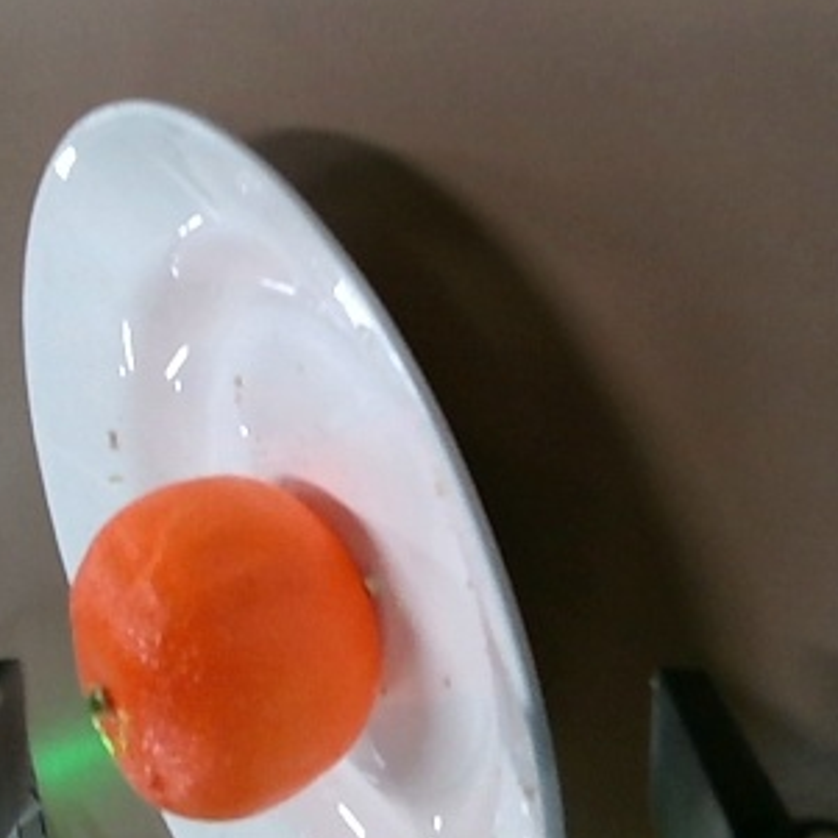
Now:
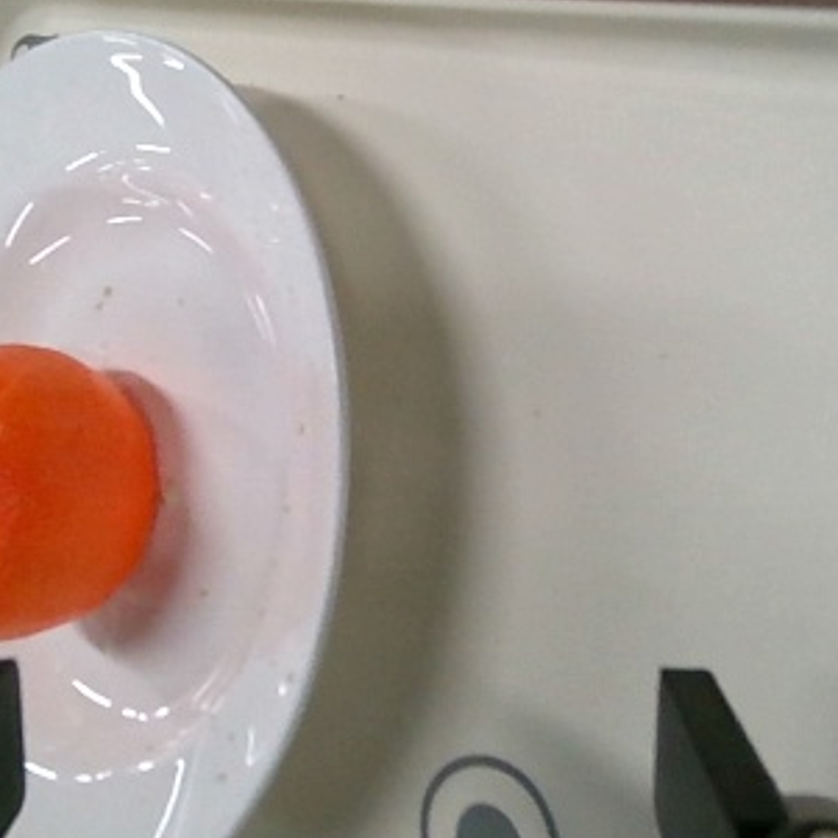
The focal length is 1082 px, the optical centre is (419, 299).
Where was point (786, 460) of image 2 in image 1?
out of view
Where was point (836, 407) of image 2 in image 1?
out of view
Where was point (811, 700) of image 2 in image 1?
out of view
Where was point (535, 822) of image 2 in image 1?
out of view
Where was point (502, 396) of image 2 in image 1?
out of view
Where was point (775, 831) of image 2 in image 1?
on the gripper
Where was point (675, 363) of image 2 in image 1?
out of view
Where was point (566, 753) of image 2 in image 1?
out of view
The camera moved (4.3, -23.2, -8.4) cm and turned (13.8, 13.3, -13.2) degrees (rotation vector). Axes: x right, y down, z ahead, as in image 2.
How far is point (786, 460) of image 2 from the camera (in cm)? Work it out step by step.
Same point in image 1: out of view, so can't triangulate
Depth by eye ~ 18.8 cm
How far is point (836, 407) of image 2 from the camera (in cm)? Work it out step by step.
Same point in image 1: out of view, so can't triangulate
Depth by eye ~ 18.3 cm
